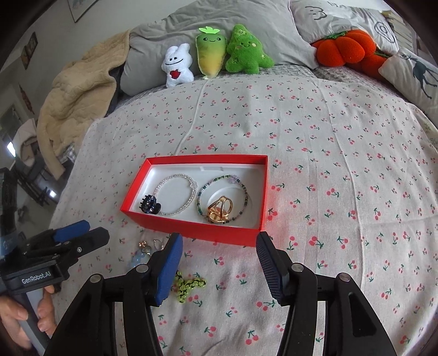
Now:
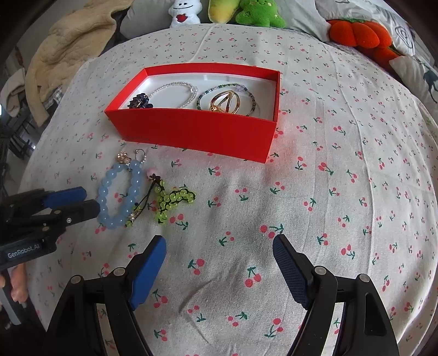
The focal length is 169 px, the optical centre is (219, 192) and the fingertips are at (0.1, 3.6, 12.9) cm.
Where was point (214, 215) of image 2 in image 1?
[221, 295]
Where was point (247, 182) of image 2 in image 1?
[246, 268]
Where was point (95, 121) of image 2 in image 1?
[113, 204]
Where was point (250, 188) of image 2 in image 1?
[247, 273]
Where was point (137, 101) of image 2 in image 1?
[146, 204]
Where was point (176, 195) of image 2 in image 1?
[191, 281]
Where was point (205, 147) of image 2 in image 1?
[210, 240]
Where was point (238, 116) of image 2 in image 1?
[230, 226]
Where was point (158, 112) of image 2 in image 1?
[167, 221]
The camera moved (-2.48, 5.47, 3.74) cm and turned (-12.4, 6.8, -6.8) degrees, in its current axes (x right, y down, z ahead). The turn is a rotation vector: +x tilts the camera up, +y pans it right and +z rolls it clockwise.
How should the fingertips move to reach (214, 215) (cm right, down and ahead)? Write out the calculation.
Match in image 1: (221, 295)
Lens distortion: too large to triangulate
Depth ≈ 13.9 cm
Right of the camera = (x − centre x) × depth ÷ focal length = (214 − 219) × 13.9 ÷ 169 = -0.4 cm
Down from the camera = (y − centre y) × depth ÷ focal length = (215 − 192) × 13.9 ÷ 169 = 1.9 cm
From the fingertips = (right, down, depth) − fingertips = (-0.4, 1.9, 13.9) − (0.1, 3.6, 12.9) = (-0.5, -1.7, 1.0) cm
Between the fingers? maybe
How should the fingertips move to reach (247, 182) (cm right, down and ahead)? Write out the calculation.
Match in image 1: (246, 268)
Lens distortion: too large to triangulate
Depth ≈ 14.8 cm
Right of the camera = (x − centre x) × depth ÷ focal length = (247 − 219) × 14.8 ÷ 169 = 2.5 cm
Down from the camera = (y − centre y) × depth ÷ focal length = (182 − 192) × 14.8 ÷ 169 = -0.9 cm
From the fingertips = (right, down, depth) − fingertips = (2.5, -0.9, 14.8) − (0.1, 3.6, 12.9) = (2.4, -4.5, 1.9) cm
Between the fingers? no
